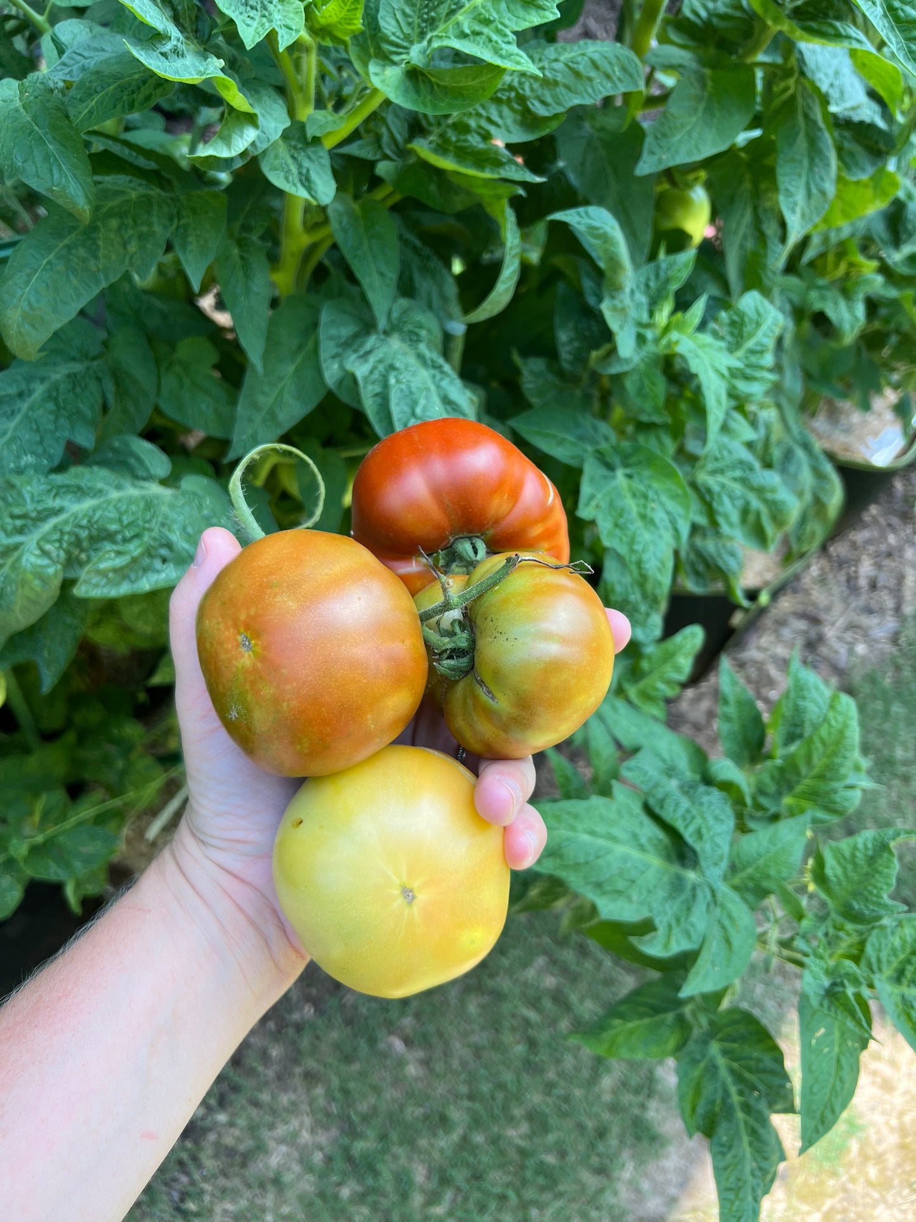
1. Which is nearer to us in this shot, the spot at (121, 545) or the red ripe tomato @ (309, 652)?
the red ripe tomato @ (309, 652)
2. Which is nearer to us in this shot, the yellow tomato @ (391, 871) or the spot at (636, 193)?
the yellow tomato @ (391, 871)
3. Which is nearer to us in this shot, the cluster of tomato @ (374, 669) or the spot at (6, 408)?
the cluster of tomato @ (374, 669)
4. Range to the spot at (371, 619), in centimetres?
35.5 cm
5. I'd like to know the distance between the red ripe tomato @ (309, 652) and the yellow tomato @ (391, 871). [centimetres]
7.2 cm
